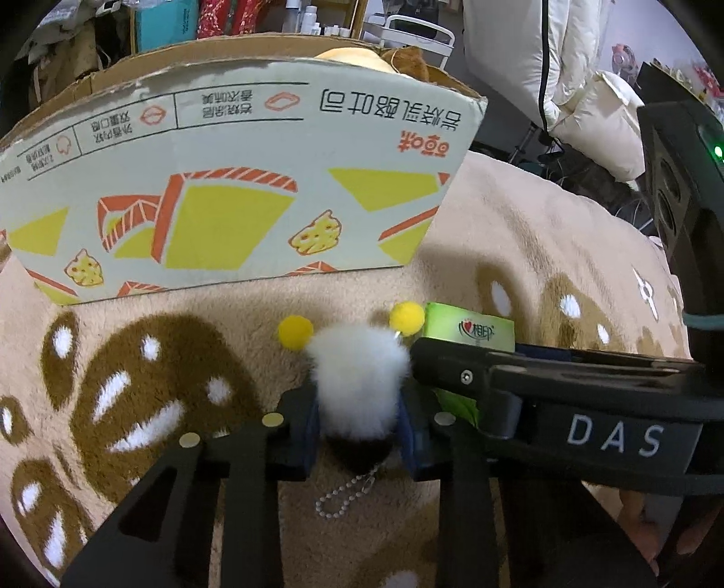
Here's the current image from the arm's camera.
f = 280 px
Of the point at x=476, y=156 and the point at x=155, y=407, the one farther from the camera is the point at x=476, y=156.
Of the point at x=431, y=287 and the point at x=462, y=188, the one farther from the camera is the point at x=462, y=188.
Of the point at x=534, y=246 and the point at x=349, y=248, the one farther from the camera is the point at x=534, y=246.
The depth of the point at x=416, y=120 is 8.7 cm.
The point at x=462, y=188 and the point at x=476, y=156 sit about 11.5 cm from each other.
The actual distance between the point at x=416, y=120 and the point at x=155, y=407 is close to 16.8 cm.
